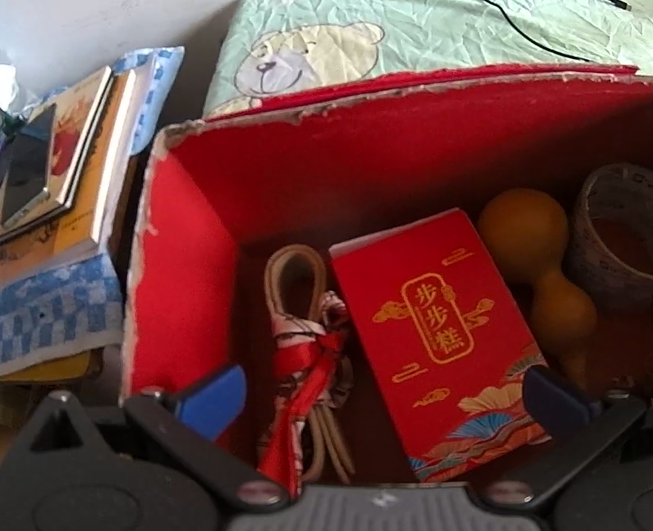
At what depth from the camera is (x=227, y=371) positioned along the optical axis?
0.133 meters

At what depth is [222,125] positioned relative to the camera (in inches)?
7.10

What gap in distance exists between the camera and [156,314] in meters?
0.161

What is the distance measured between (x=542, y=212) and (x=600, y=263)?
0.044 metres

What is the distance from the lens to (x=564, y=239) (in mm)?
216

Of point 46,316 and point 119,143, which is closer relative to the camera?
point 46,316

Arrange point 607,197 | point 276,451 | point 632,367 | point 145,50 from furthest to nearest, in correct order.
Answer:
point 145,50
point 607,197
point 632,367
point 276,451

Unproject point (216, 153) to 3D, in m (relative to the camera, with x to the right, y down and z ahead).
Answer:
(-0.054, -0.053, 0.197)

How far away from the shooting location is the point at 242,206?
238 millimetres

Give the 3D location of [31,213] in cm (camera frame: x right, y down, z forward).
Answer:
(-30.1, -5.1, 35.5)

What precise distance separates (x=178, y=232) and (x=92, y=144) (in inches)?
11.98

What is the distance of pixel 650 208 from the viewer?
0.217 metres

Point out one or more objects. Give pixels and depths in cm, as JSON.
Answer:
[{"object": "gourd", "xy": [540, 255], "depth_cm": 21.5}, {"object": "red box", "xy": [190, 249], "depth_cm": 20.4}, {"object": "tape roll", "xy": [633, 237], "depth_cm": 23.6}, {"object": "red packet", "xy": [440, 329], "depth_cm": 20.4}]

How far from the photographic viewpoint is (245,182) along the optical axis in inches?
8.63

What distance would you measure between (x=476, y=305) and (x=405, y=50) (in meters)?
0.289

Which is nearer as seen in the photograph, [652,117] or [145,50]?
[652,117]

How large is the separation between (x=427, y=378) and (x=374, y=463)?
0.200 ft

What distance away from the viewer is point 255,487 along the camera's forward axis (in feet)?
0.207
